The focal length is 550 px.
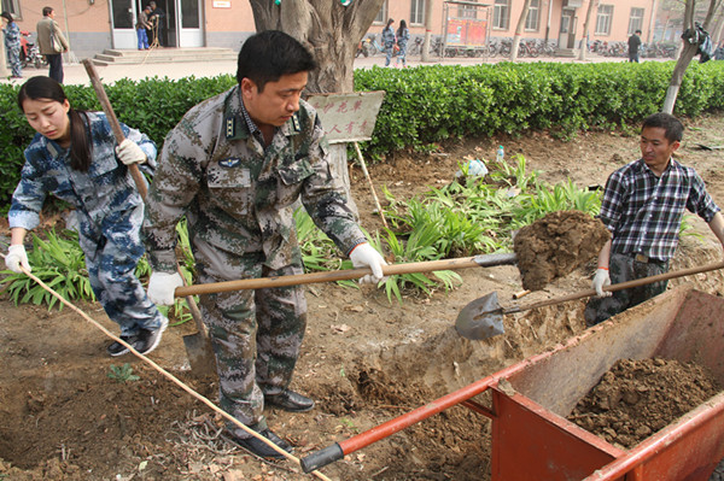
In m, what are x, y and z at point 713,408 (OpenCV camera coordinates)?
(1.42, 0.68, 2.22)

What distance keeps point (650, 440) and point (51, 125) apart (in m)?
3.07

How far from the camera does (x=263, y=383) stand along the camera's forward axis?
9.68ft

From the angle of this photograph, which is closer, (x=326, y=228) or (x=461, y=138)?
(x=326, y=228)

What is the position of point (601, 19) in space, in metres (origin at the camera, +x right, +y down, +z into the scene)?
(14.76, -13.60, 33.97)

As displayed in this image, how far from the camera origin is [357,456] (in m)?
2.80

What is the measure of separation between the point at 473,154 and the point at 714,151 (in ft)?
15.5

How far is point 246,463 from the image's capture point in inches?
104

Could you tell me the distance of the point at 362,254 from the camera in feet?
8.03

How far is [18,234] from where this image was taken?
292 cm

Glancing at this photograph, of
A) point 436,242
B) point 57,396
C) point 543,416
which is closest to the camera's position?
point 543,416

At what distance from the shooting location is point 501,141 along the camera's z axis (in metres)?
8.46

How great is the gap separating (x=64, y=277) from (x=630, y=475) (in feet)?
12.5

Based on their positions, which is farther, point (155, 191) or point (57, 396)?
point (57, 396)

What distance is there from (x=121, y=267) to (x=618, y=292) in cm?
310

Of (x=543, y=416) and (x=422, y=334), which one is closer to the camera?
(x=543, y=416)

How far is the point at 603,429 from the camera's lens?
9.09ft

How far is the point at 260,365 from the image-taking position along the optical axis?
2916mm

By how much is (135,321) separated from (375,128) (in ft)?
13.8

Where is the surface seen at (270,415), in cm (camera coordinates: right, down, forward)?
(-49, 95, 299)

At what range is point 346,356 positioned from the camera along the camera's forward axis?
3551mm

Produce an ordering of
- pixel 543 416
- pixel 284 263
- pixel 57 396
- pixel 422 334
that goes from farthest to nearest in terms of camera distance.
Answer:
pixel 422 334 → pixel 57 396 → pixel 284 263 → pixel 543 416

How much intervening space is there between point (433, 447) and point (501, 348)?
123 cm
